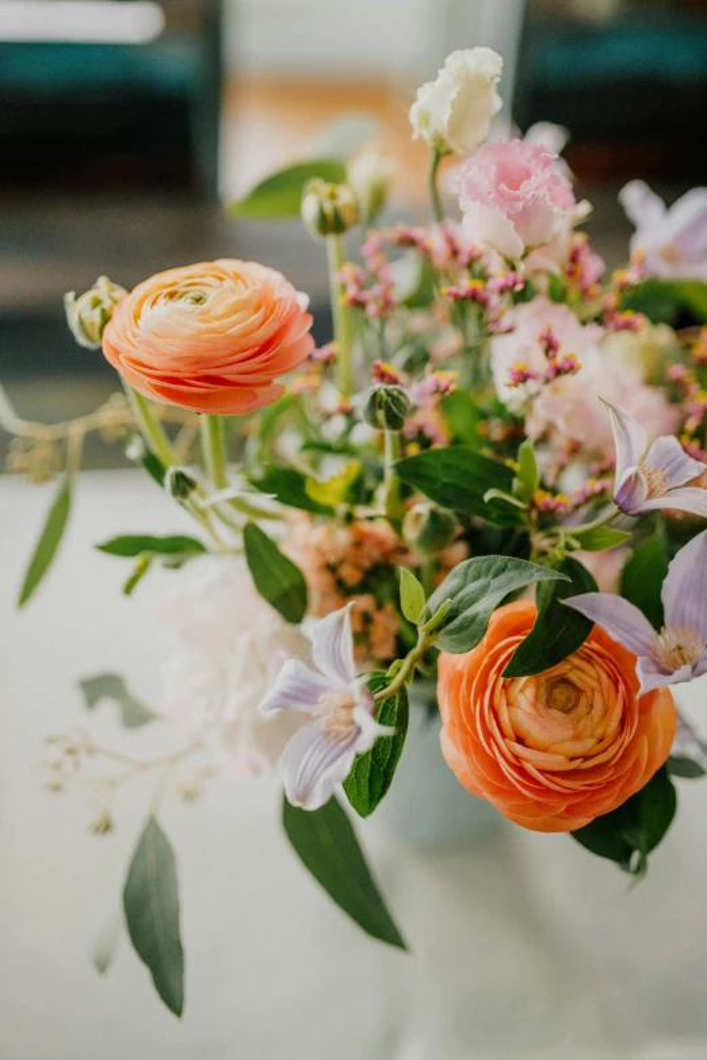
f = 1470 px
width of the orange ranunculus located at (x=551, y=726) = 3 inches
length of the purple clematis flower located at (x=327, y=715) = 2 inches
estimated 3D distance, the orange ranunculus located at (x=551, y=726) to the green stem located at (x=340, y=314) = 7 inches
the green leaf located at (x=156, y=914) camera range = 19 inches
the white flower located at (x=226, y=662) end-to-end length = 3 inches
depth of the white flower located at (x=226, y=662) = 19 inches
camera proximity the orange ranunculus located at (x=551, y=726) vs the green stem located at (x=340, y=314) = The orange ranunculus
the purple clematis flower located at (x=327, y=715) distance to camera = 15 inches
